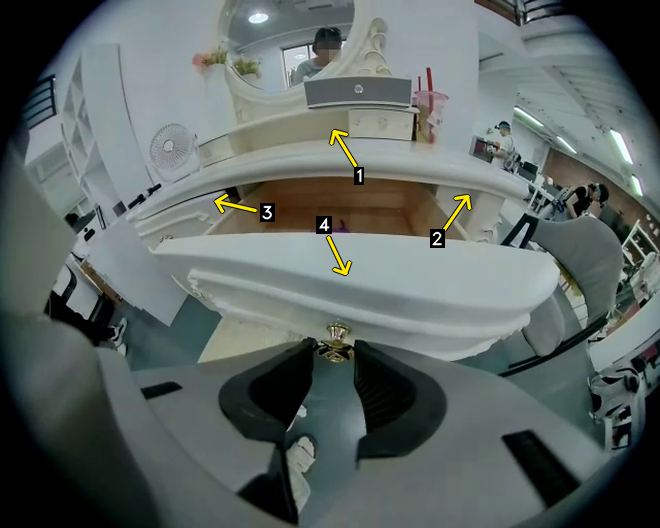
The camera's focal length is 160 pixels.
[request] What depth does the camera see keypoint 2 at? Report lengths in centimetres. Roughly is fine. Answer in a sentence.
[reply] It's about 19 cm away.
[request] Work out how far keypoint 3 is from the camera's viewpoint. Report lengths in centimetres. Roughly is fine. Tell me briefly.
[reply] Somewhere near 22 cm.
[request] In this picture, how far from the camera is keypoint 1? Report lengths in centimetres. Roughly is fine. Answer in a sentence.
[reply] I'd estimate 40 cm.
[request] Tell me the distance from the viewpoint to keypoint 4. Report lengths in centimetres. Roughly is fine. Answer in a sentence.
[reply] It's about 10 cm away.
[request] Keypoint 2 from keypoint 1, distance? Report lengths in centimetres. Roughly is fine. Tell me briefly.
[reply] About 42 cm, straight-line.
